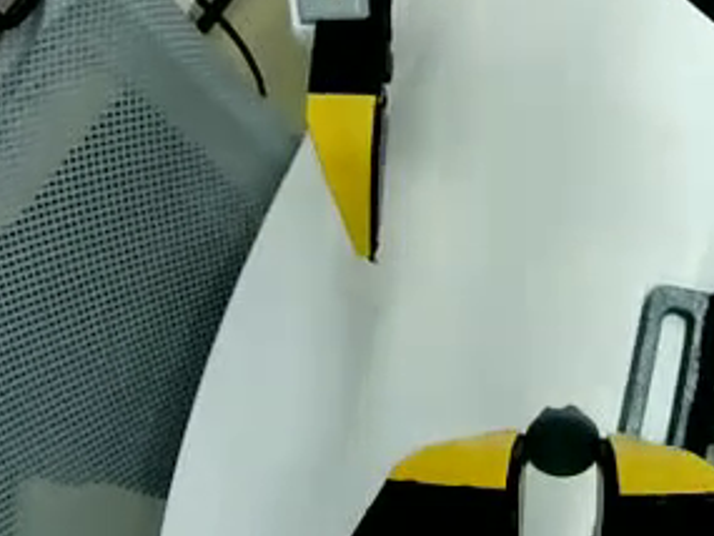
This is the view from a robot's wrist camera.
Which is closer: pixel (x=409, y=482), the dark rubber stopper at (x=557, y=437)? pixel (x=409, y=482)
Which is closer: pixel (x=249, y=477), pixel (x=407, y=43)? pixel (x=249, y=477)
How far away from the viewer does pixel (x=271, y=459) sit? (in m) 0.224
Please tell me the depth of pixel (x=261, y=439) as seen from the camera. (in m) 0.229
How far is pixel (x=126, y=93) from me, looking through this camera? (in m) 0.232
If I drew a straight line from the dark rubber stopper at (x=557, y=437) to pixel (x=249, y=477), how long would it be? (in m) 0.154
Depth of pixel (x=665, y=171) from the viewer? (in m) 0.214
